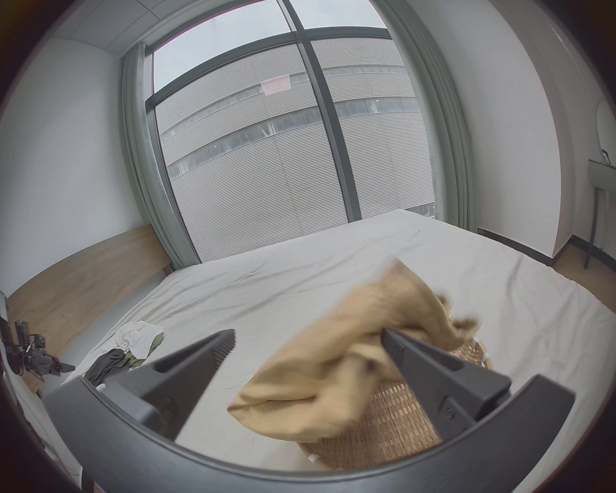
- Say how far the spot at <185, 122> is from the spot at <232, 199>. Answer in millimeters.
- 824 millimetres
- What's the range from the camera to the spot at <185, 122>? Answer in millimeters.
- 988 millimetres
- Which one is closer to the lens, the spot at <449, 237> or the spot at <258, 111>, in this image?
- the spot at <449, 237>
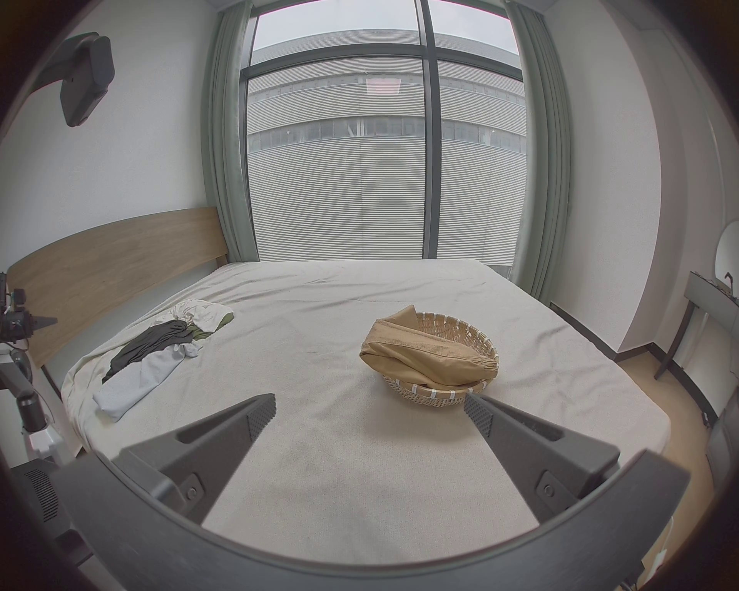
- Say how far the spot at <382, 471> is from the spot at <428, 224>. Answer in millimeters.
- 1411 millimetres
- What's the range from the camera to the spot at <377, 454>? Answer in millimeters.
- 270 millimetres
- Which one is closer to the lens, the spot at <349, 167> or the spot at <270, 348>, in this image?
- the spot at <270, 348>
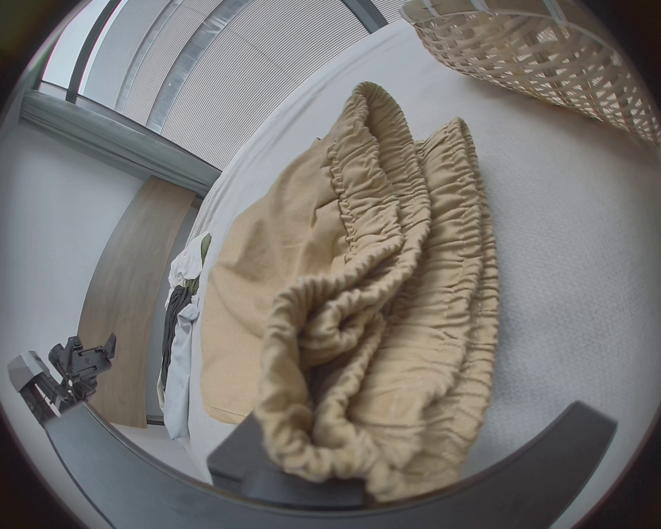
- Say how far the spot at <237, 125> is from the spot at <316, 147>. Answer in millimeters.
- 1250 millimetres
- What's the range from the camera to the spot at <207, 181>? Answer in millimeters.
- 1065 millimetres
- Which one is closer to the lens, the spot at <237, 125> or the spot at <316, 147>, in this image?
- the spot at <316, 147>
